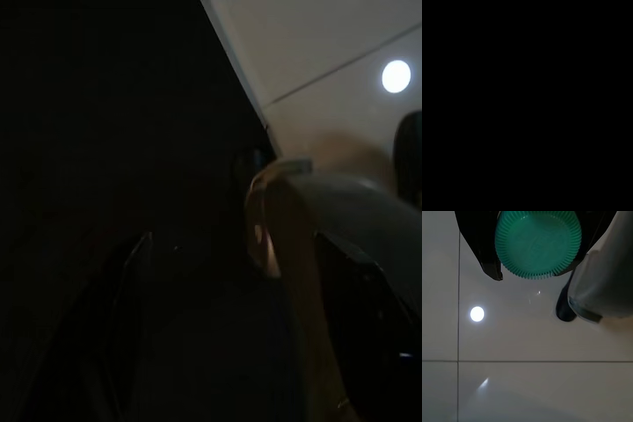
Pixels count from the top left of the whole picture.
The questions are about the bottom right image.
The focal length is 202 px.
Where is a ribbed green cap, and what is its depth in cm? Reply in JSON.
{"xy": [538, 232], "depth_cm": 6.8}
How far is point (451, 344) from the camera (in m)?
0.582
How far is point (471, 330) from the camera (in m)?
0.575
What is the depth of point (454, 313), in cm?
58.8
